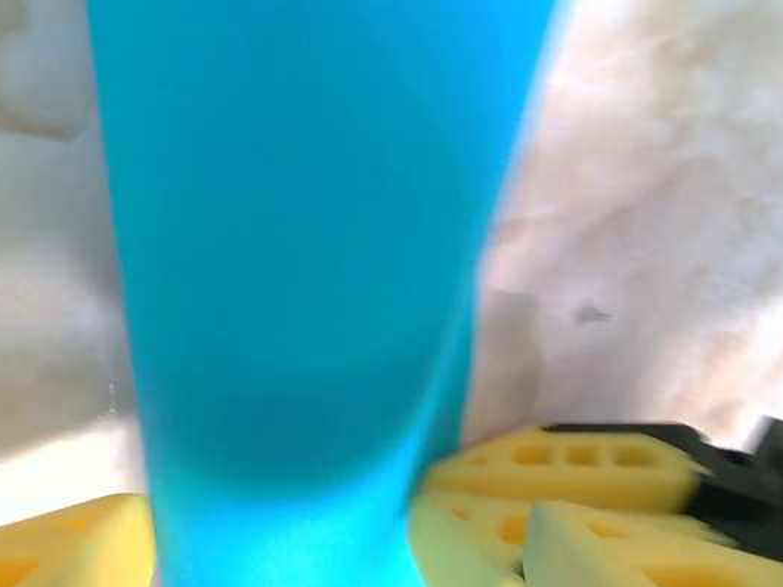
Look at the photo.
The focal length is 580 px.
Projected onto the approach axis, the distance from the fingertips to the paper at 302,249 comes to 3 centimeters.
